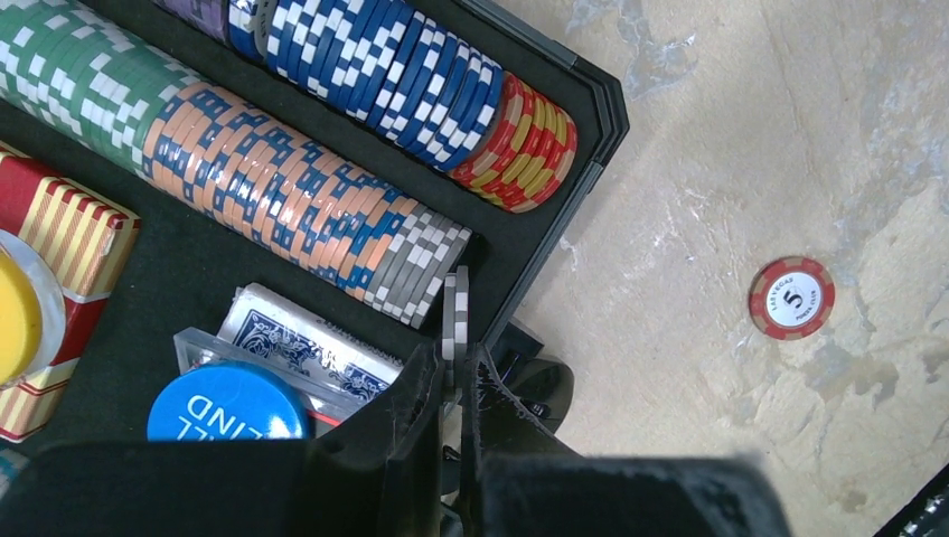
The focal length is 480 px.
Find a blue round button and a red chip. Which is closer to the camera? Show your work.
Blue round button: at (228, 402), depth ≈ 14.9 cm
Red chip: at (792, 290), depth ≈ 22.2 cm
Depths: 14.9 < 22.2
Closer to the camera: blue round button
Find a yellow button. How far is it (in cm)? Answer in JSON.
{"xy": [21, 318], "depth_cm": 14.2}
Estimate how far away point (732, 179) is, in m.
0.215
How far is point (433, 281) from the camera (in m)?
0.151
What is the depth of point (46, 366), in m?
0.158
